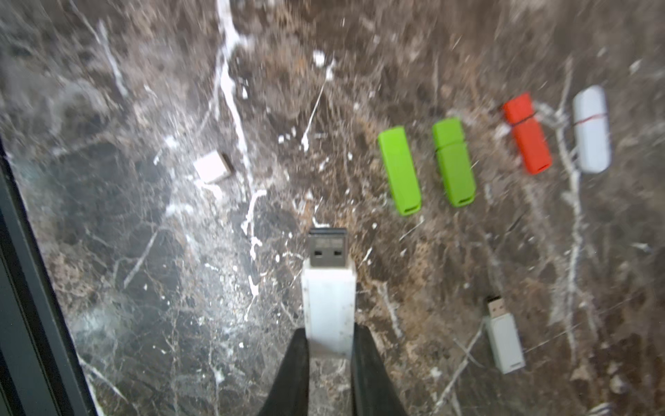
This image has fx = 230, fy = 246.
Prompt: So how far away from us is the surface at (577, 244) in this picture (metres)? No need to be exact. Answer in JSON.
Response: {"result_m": 0.19}

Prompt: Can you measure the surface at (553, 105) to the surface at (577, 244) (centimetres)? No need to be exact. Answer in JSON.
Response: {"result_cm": 11}

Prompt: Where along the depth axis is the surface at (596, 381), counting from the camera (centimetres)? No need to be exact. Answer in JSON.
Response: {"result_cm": 19}

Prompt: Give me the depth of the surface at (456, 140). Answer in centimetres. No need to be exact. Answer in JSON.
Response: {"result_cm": 17}

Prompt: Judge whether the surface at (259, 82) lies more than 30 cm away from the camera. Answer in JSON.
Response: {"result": false}

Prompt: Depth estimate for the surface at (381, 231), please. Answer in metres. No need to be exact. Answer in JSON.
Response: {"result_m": 0.18}

